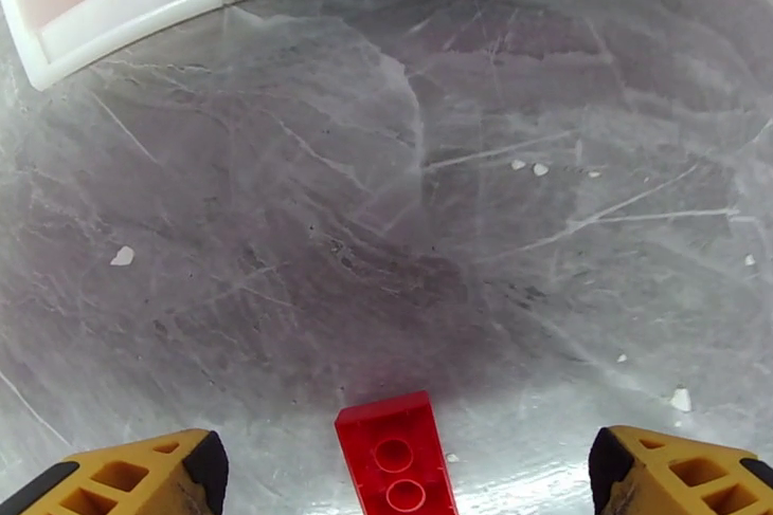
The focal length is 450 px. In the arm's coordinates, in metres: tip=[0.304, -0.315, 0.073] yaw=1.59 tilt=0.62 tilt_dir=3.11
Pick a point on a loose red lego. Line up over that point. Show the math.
Loose red lego: at (397, 466)
Going straight down, the gripper lands at: (411, 411)
Gap right in the image ≈ -0.004 m
Gap up in the image ≈ -0.021 m
Image right, in the arm's axes = (cos(yaw), sin(yaw)) = (cos(1.59), sin(1.59)) = (-0.019, 1.000)
Image up, in the arm's axes = (-sin(yaw), cos(yaw)) = (-1.000, -0.019)
Move = gap right × image right + gap up × image up = -0.004 × (-0.019, 1.000) + (-0.021) × (-1.000, -0.019) = (0.021, -0.004) m
New position = tip + move = (0.304, -0.315) + (0.021, -0.004) = (0.325, -0.319) m
Distance to move = √(0.021² + (-0.004)²) = 0.021 m
Already lined up (within 0.02 m)? 0.021 ≥ 0.02, so no
